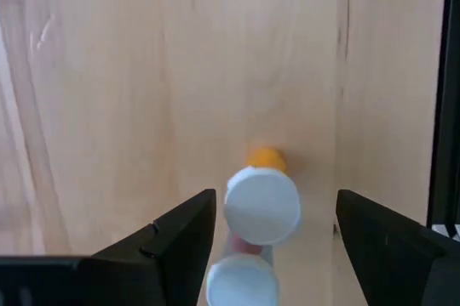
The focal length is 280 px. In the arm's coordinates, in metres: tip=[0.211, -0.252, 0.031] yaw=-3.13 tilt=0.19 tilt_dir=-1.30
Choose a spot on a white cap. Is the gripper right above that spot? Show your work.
White cap: at (263, 198)
Going straight down, the gripper lands at: (281, 203)
Error right in the picture ~ -0.006 m
Error up in the picture ~ 0.007 m
Picture right, in the arm's axes = (cos(yaw), sin(yaw)) = (cos(-3.13), sin(-3.13)) = (-1.000, -0.012)
Picture up, in the arm's axes = (-sin(yaw), cos(yaw)) = (0.012, -1.000)
Move = error right * picture right + error up * picture up = -0.006 * (-1.000, -0.012) + 0.007 * (0.012, -1.000) = (0.006, -0.007) m
Target = tip + move = (0.211, -0.252) + (0.006, -0.007) = (0.217, -0.259) m
Distance to move = sqrt(0.006**2 + (-0.007)**2) = 0.009 m
Lined up (within 0.02 m)? 0.009 < 0.02, so yes
